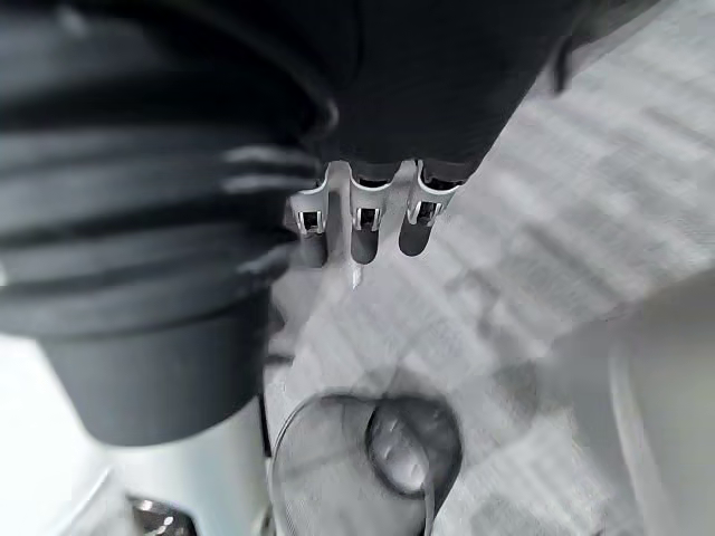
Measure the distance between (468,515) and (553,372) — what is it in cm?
26.6

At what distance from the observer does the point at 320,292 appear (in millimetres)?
780

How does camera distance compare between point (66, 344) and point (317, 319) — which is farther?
point (317, 319)

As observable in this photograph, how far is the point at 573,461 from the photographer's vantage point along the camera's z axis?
47.3 centimetres

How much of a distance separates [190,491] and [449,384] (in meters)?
0.568

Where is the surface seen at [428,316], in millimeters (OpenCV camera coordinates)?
(154, 65, 626)

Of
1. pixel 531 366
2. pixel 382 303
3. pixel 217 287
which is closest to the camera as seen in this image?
pixel 217 287

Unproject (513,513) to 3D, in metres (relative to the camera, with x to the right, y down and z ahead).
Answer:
(0.253, 0.349, 0.503)

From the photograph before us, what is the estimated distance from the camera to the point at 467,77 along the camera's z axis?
5.9cm

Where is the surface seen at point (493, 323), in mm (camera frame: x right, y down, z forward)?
(247, 70, 563)

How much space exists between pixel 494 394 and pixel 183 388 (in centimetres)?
57.6

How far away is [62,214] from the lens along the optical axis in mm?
43

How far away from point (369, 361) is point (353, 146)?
0.637 meters

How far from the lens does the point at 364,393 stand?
0.672 meters

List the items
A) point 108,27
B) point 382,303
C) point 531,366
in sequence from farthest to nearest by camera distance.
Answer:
point 382,303, point 531,366, point 108,27

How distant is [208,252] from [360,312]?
664 mm

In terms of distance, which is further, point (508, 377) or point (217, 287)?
point (508, 377)

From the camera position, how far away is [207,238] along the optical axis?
5.2cm

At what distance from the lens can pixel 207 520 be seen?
0.081m

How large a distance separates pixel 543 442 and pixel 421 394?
195mm

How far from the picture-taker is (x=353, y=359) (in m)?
0.701

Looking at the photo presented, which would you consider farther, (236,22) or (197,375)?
(197,375)

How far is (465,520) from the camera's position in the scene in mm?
535
